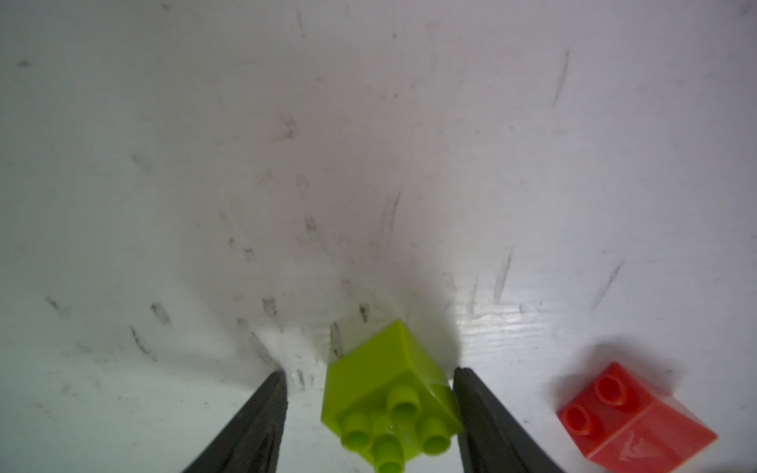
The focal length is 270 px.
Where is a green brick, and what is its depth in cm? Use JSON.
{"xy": [390, 408], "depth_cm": 7.3}
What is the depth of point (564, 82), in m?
0.067
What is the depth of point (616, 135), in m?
0.072
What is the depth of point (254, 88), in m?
0.065
